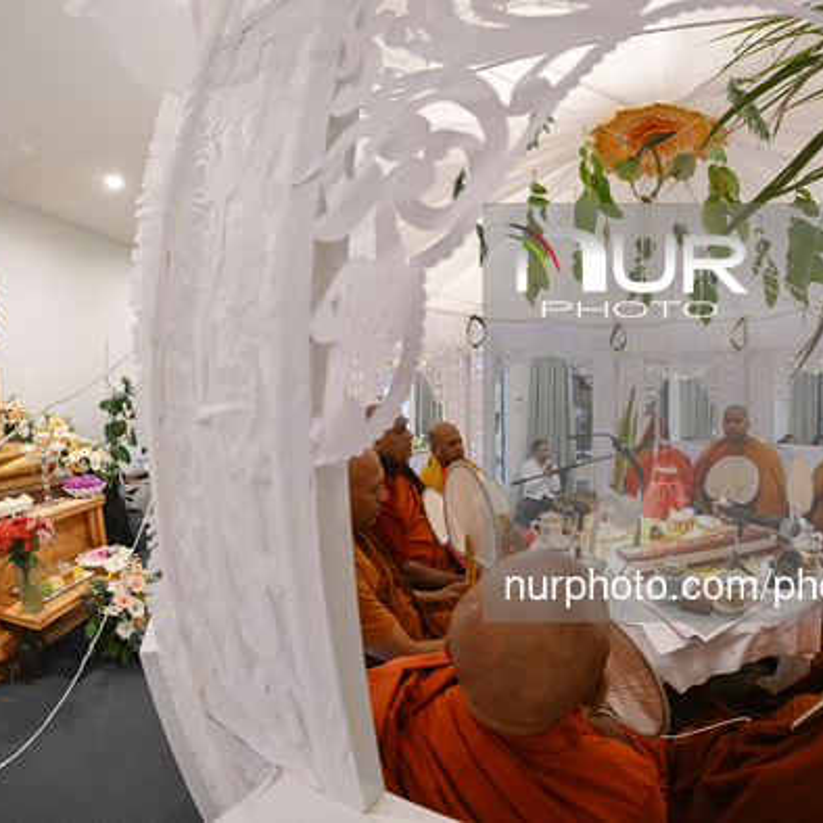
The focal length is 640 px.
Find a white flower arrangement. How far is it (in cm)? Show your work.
Pixel: (120, 602)
Edges: (118, 656), (122, 546)
Apparent size = √((122 − 118)² + (656 − 546)²) = 110 px
Actual size ≈ 45.7 cm
Distance from the camera = focal length × actual size ÷ apparent size = 640 × 45.7 ÷ 110 = 265.9 cm
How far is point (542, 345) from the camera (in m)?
0.926
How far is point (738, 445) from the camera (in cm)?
88.4
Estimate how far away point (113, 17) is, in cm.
81.6
